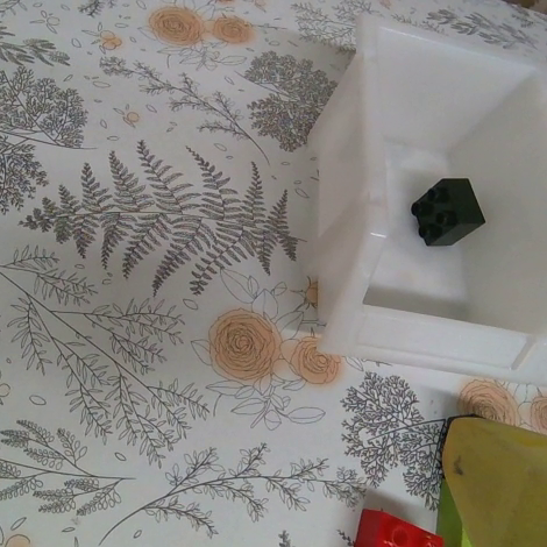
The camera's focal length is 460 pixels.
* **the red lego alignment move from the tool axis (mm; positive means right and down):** (+78, +120)
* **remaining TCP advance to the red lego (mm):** 63
